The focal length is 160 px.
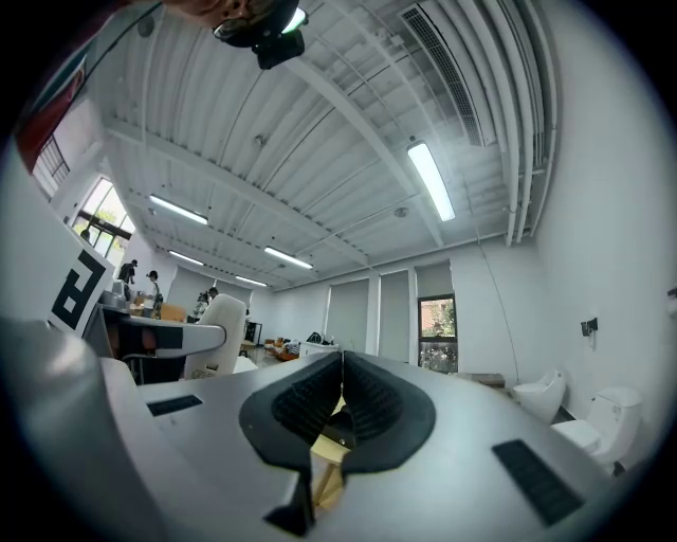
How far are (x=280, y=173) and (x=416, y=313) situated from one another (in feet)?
12.236

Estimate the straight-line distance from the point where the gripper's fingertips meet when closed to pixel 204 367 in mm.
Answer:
136

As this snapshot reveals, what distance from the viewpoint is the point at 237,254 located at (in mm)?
4808

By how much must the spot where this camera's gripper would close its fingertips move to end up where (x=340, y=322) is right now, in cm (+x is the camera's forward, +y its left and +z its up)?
(468.7, -2.0, -151.5)

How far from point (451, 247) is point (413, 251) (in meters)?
0.862

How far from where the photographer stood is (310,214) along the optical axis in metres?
2.924

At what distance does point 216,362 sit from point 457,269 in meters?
3.749

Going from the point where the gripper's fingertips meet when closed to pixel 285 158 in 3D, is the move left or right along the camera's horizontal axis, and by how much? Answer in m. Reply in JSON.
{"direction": "left", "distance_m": 0.733}

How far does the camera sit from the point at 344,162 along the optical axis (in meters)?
1.877

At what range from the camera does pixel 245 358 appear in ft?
7.181

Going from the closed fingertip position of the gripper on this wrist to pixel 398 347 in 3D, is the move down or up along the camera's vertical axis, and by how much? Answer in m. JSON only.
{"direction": "down", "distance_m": 1.708}

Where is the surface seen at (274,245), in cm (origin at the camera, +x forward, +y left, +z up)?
(412.6, 176.6, 71.8)

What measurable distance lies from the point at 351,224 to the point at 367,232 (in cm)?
70.4

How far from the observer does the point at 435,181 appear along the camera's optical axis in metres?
1.552

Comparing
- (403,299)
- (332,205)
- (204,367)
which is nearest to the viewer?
(204,367)

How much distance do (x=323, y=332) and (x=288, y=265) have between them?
244.6 centimetres

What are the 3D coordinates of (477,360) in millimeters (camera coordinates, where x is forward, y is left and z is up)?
(2042, -2389, -1541)

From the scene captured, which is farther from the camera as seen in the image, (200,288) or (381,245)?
(200,288)

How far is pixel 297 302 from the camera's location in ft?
19.390

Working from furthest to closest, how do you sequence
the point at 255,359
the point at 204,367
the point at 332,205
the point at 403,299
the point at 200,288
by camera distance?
1. the point at 200,288
2. the point at 255,359
3. the point at 403,299
4. the point at 332,205
5. the point at 204,367

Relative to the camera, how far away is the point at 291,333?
5.571 meters

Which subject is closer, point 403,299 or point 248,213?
point 248,213

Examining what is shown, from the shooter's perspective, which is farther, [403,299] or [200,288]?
[200,288]

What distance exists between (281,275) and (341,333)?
3.220 m

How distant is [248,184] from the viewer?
2.238m

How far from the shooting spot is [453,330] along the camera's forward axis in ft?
9.020

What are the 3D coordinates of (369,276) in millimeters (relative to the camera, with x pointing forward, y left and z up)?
(4537, -864, -153)
